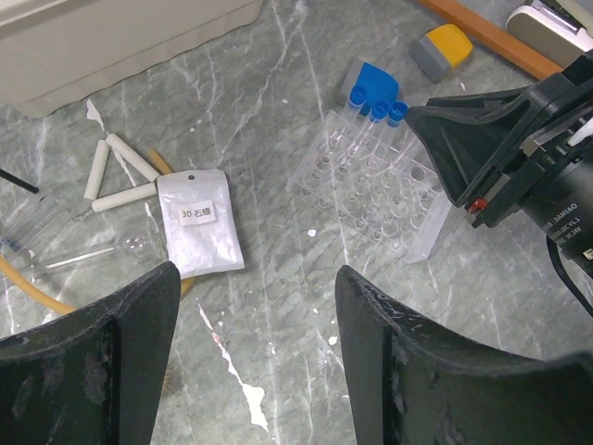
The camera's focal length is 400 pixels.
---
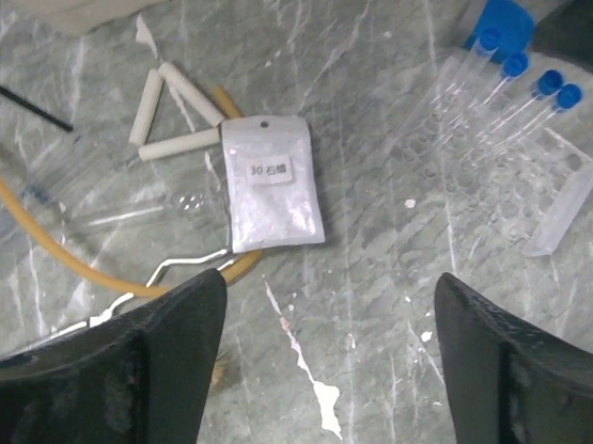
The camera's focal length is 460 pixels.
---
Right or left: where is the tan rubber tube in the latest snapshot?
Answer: left
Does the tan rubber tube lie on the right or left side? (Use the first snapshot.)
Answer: left
